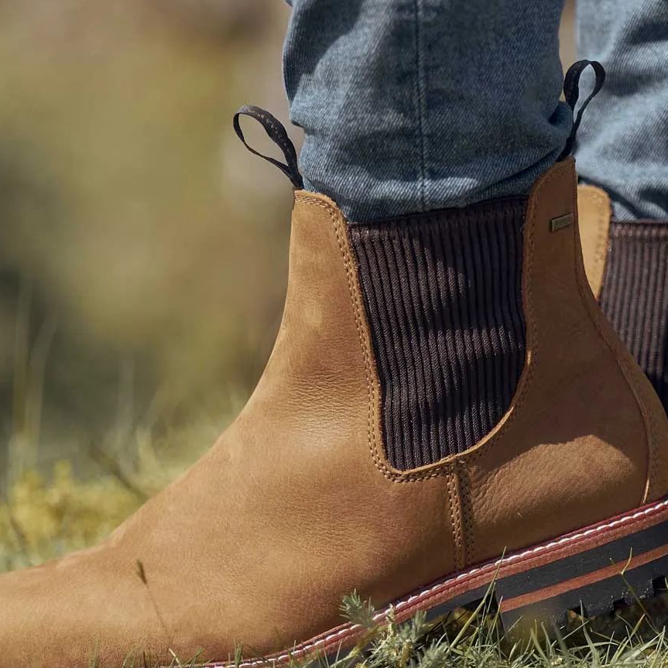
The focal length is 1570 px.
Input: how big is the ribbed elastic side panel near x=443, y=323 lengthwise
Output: ~0.097 m
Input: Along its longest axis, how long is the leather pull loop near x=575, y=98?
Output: ~0.039 m
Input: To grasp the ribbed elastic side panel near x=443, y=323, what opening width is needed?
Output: ~0.060 m
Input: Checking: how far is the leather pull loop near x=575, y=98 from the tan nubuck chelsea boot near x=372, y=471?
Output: ~0.165 m
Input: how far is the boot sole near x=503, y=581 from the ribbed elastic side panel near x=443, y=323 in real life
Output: ~0.103 m
